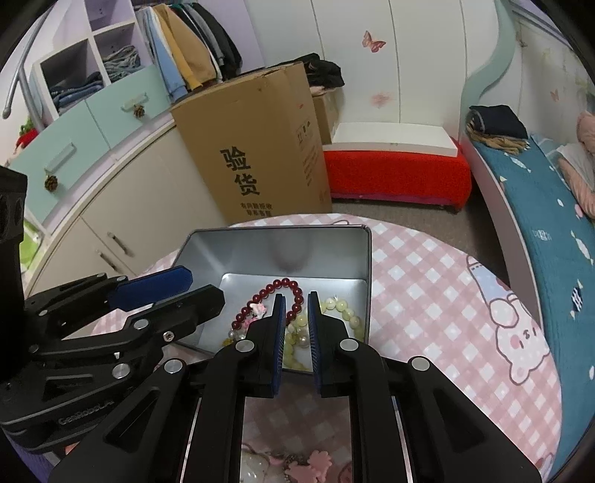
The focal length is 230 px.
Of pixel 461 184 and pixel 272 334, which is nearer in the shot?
pixel 272 334

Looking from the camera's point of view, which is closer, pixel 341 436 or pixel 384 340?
pixel 341 436

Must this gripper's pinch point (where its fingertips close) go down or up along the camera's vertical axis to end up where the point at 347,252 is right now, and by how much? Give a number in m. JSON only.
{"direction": "up", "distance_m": 0.032}

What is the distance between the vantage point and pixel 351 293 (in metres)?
0.186

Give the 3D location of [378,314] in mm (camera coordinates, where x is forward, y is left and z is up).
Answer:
(171, -68, -54)

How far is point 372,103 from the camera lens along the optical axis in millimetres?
1079

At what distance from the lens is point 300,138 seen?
0.736 meters

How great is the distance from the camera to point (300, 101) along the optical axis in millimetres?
705

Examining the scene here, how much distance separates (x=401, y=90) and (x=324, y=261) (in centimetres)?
130.8

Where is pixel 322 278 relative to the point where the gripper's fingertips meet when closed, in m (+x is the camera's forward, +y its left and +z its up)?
(0.074, -0.025, 0.008)

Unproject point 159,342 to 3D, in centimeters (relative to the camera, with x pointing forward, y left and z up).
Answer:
(8.1, 5.8, -4.1)

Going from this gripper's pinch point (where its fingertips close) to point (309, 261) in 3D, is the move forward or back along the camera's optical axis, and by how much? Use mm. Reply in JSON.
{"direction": "forward", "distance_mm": 56}

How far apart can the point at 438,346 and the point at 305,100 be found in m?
0.881

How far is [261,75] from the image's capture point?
1.667 ft

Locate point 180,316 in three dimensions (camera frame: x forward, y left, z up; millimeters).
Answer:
(95, 53, -32)

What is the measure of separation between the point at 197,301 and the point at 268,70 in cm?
73.7

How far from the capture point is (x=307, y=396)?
0.142m

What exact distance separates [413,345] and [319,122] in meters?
1.062

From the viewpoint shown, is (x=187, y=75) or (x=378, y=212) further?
(x=378, y=212)

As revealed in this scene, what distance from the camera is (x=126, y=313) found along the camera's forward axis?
0.762 feet

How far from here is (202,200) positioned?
967mm

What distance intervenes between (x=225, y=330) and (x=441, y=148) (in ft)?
3.807

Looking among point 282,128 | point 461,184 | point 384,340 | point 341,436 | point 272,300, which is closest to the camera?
point 341,436

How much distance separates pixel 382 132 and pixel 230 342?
4.003 feet

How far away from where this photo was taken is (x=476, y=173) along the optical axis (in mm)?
823

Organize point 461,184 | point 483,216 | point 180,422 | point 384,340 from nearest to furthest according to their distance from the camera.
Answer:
point 180,422
point 384,340
point 461,184
point 483,216

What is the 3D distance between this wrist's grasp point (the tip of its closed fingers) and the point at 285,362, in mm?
61
